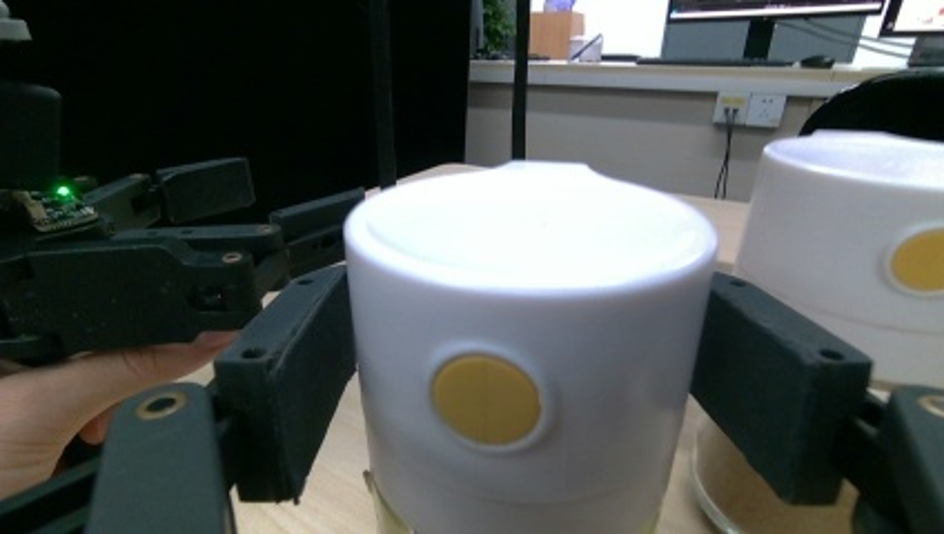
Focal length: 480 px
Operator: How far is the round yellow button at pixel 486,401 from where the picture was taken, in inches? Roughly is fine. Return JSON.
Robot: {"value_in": 3}
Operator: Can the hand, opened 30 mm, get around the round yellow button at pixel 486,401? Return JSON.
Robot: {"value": true}
